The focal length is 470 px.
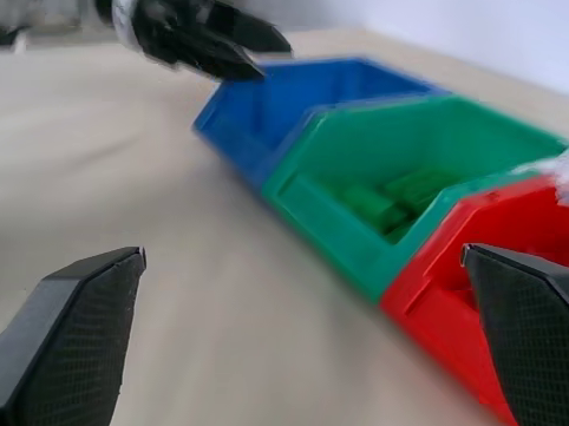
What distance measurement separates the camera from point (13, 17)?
1.061 feet

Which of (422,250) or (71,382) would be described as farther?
(422,250)

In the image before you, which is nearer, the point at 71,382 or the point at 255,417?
the point at 71,382

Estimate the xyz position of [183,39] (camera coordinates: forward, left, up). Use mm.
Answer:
(329, 70, 121)

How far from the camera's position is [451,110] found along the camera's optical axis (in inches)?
14.14

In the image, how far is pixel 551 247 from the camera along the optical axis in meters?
0.269

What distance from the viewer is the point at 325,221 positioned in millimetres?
277

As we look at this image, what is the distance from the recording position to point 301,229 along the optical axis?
286 millimetres

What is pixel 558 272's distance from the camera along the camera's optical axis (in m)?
0.076

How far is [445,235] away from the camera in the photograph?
0.218 metres

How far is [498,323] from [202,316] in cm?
19.0

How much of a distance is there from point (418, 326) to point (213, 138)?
0.218 m

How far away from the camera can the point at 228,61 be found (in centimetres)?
33.0

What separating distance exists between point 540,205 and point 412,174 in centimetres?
12.4

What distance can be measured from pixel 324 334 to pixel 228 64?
200 millimetres

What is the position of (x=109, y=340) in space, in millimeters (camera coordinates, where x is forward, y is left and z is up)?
(81, 31, -22)

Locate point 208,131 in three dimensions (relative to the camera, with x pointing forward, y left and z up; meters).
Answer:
(0.372, 0.060, 0.064)

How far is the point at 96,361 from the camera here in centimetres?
7.4

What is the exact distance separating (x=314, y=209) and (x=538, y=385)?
214 mm

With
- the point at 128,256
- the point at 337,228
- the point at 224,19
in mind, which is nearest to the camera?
the point at 128,256

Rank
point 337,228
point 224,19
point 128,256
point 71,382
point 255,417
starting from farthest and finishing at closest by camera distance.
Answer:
point 224,19, point 337,228, point 255,417, point 128,256, point 71,382

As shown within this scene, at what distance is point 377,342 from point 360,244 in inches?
2.07

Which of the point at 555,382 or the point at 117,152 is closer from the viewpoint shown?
the point at 555,382
